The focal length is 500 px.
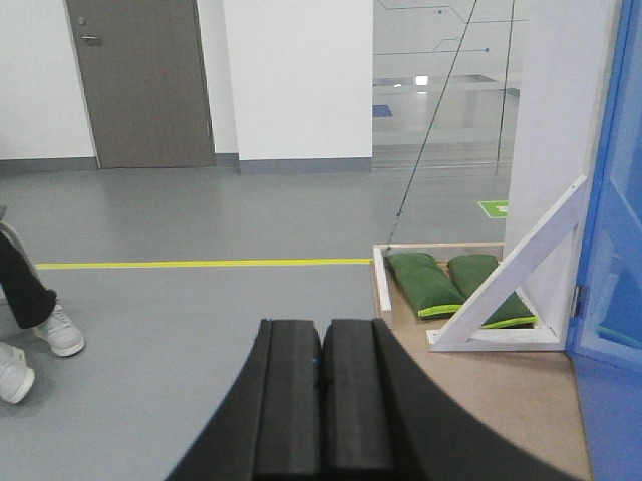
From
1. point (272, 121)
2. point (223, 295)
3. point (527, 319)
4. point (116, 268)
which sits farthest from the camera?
point (272, 121)

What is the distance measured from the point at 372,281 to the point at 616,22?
4.046 feet

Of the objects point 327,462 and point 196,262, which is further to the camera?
point 196,262

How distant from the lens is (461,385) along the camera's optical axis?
144.7cm

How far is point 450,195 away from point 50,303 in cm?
222.2

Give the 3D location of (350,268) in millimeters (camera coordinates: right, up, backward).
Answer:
(133, -195, -2187)

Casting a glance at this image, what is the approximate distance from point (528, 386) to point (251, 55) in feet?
8.921

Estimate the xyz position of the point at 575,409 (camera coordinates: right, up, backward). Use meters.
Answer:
(0.682, -0.498, -1.338)

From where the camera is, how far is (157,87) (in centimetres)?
369.6

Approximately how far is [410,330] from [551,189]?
2.137ft

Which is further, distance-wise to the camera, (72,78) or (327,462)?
(72,78)

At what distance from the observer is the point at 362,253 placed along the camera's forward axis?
233.3 centimetres

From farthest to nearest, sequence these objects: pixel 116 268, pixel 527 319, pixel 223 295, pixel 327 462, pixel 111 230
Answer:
1. pixel 111 230
2. pixel 116 268
3. pixel 223 295
4. pixel 527 319
5. pixel 327 462

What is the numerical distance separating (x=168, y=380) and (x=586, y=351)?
1227 mm

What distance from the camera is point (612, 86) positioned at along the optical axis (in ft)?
4.111

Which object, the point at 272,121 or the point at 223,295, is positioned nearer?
the point at 223,295

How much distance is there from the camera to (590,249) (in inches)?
54.92

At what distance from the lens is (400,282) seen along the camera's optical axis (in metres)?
1.932

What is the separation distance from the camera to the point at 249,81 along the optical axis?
11.181ft

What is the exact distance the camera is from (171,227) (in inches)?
107.67

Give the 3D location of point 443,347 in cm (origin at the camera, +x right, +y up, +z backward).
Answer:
(39.4, -39.5, -158.9)

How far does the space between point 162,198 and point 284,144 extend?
926 millimetres

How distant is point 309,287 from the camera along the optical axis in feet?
6.733
